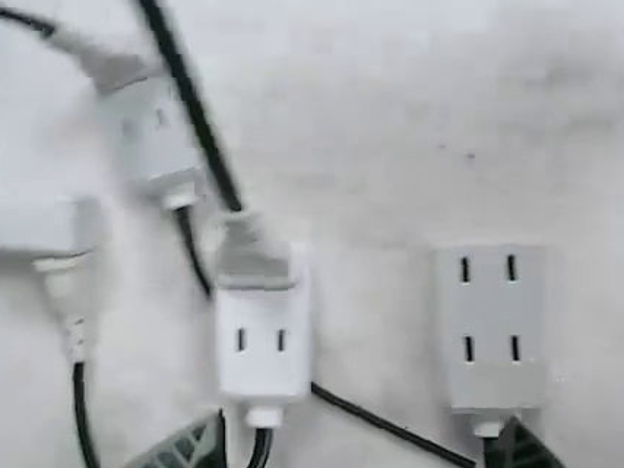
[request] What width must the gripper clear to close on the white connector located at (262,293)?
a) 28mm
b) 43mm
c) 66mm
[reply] a)
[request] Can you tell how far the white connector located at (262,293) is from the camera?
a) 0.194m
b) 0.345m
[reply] a)
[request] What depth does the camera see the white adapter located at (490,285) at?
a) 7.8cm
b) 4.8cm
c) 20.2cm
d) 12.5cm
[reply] c)
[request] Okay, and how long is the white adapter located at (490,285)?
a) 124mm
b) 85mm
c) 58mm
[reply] c)
